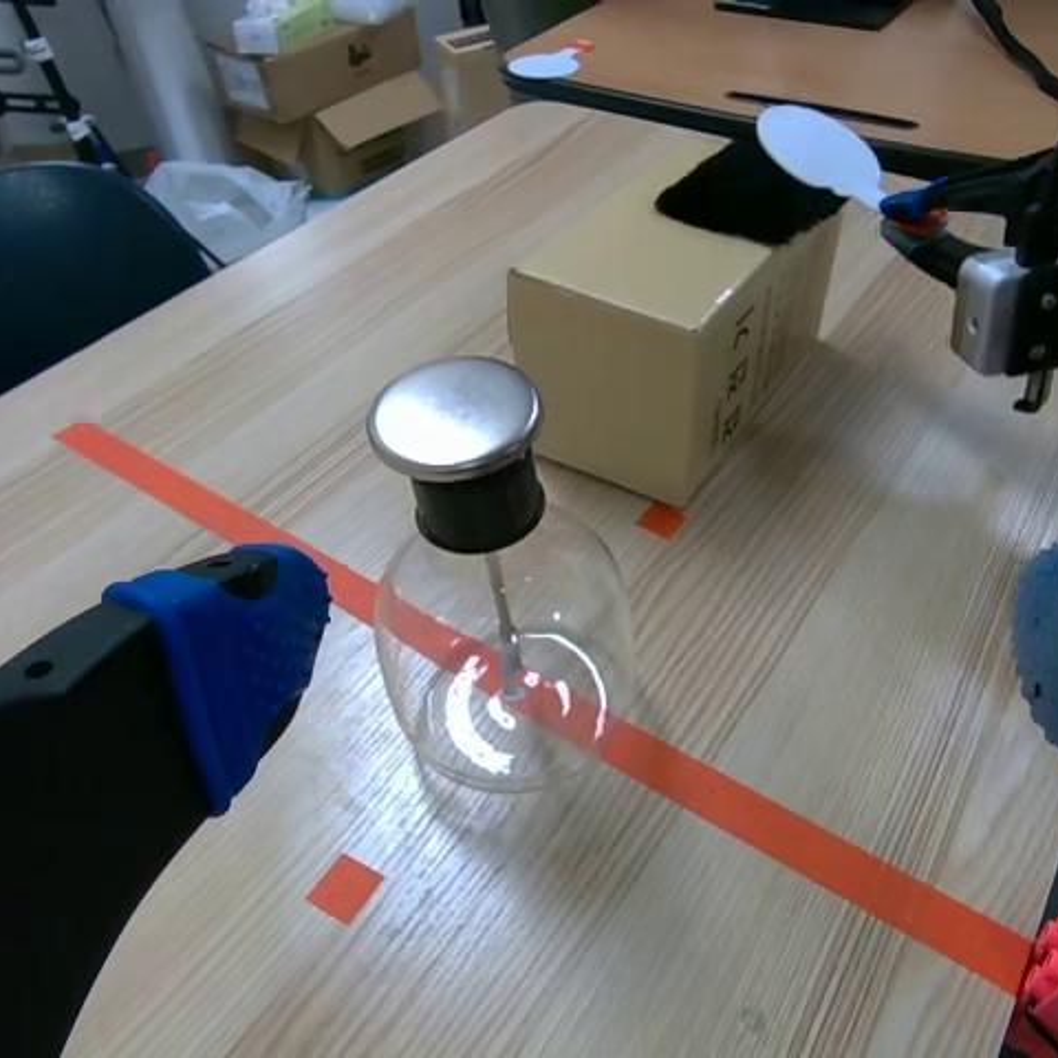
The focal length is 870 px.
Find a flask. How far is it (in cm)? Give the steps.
Pixel: (503, 638)
Endpoints: (382, 579), (615, 569)
Size in the image = √((615 − 382)² + (579 − 569)²) = 233 px
Real size ≈ 7.8 cm
Distance = focal length × real size ÷ size in the image = 870 × 7.8 ÷ 233 = 29.1 cm
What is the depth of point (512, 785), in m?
0.31
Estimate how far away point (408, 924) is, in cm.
29.3
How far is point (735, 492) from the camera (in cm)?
42.9
